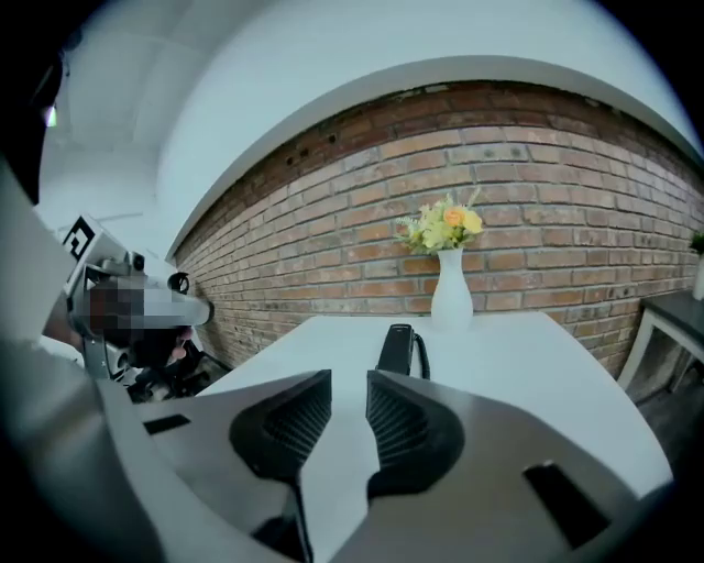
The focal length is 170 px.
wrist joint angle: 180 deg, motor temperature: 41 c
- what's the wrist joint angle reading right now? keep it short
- 180 degrees
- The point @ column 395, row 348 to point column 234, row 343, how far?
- 135.4 cm
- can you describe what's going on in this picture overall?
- a gripper with black ribbed fingers is pointed at a white table with a slim black object on it. behind that is a white vase of yellow and orange flowers against a brick wall. there's some other equipment off to the left and part of a dark-topped table on the right.
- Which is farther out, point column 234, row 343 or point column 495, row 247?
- Point column 234, row 343
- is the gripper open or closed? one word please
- open
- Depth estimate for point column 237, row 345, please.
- 110.2 cm
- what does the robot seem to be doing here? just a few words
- reaching for a black object
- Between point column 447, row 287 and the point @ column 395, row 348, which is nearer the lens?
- The point @ column 395, row 348
